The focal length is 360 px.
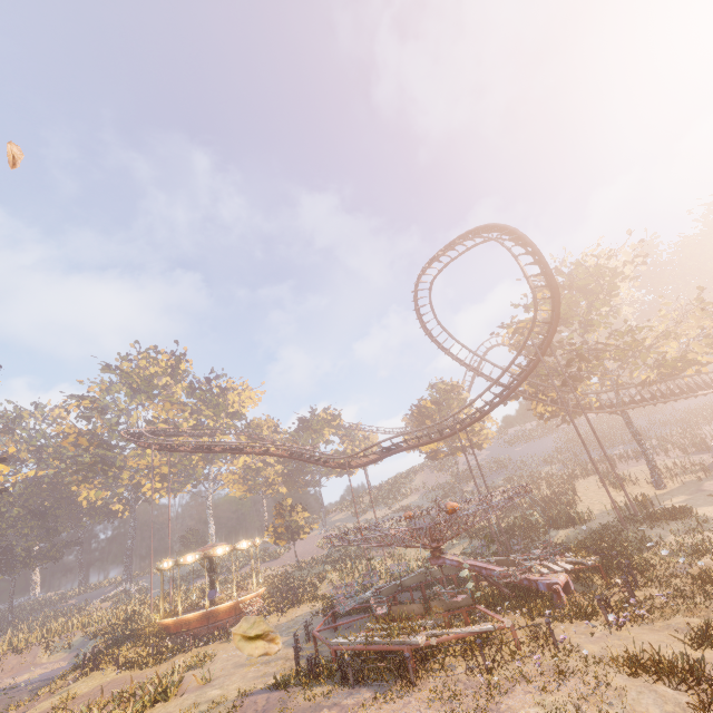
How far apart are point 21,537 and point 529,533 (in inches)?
2823

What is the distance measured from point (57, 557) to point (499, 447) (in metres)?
76.1

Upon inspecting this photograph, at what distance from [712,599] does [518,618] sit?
5453mm

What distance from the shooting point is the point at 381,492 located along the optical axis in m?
69.9

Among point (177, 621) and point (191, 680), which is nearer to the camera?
point (191, 680)

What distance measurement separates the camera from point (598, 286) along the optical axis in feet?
101

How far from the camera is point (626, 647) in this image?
26.6 feet

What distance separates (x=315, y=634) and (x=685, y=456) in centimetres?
3294

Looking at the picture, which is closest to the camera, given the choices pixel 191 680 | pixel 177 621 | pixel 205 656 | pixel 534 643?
pixel 534 643

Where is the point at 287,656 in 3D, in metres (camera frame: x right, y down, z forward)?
(-2.97, 13.00, 15.44)

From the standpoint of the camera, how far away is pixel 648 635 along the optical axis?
9086 mm

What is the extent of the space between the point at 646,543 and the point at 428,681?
520 inches

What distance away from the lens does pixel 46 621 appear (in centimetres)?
4612

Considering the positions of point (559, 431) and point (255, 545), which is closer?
point (255, 545)

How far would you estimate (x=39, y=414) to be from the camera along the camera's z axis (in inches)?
2899

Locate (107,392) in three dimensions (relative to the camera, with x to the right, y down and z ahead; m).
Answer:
(-43.74, 6.36, 62.62)

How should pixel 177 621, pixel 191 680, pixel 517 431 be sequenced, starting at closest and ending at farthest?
pixel 191 680, pixel 177 621, pixel 517 431

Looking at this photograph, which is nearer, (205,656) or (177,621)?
(205,656)

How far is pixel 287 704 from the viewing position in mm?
10422

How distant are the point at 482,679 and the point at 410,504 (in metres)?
50.6

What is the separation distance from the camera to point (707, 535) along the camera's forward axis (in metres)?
14.4

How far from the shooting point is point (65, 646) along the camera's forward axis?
103 feet

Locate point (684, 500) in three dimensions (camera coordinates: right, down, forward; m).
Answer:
(21.56, 9.48, 23.42)
